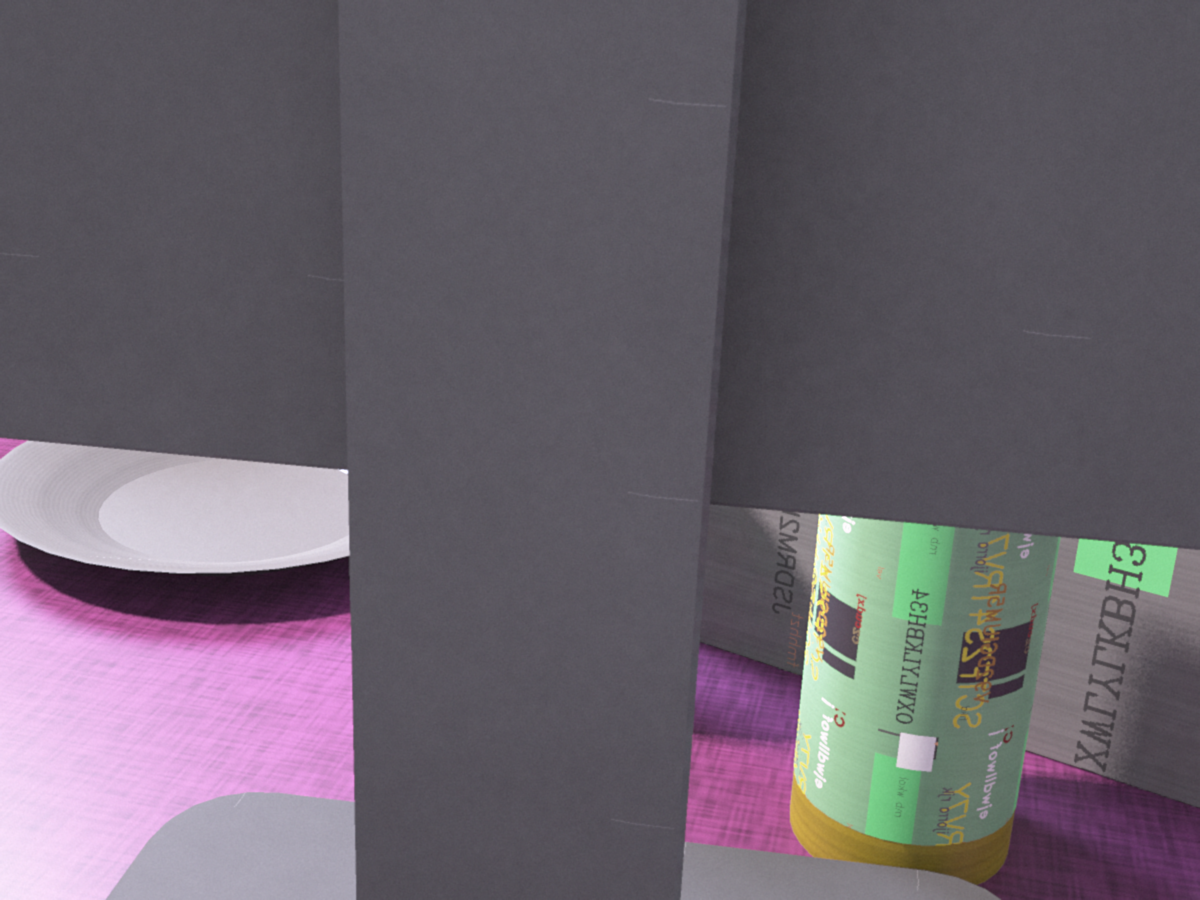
Tell me the distance from the viewpoint to point <530, 294>. [m]
0.21 meters
Tell me the distance from the viewpoint to point <1025, 795>. [m]
0.42 meters
Tell me the distance from the viewpoint to point <286, 560>. [m]
0.51 meters
Tell me the distance from the viewpoint to point <958, 188>. [m]
0.23 meters
Tell me the distance from the viewpoint to point <1031, 505>. [m]
0.24 meters
Tell me the distance from the viewpoint to point <768, 694>. [m]
0.47 meters
